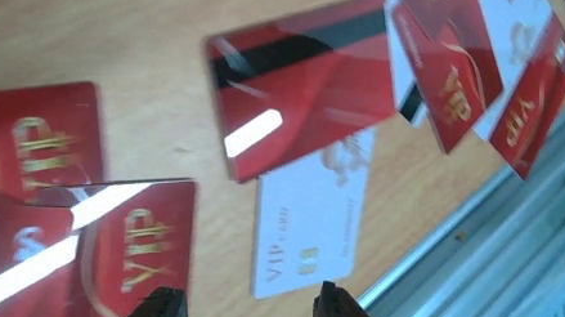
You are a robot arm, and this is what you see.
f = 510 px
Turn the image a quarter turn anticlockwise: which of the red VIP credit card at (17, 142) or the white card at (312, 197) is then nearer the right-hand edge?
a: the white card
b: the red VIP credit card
a: the white card

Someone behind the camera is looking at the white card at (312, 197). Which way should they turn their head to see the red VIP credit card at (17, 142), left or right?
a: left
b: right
a: left

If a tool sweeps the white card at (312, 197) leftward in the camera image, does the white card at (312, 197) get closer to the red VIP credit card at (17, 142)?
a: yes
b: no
a: yes

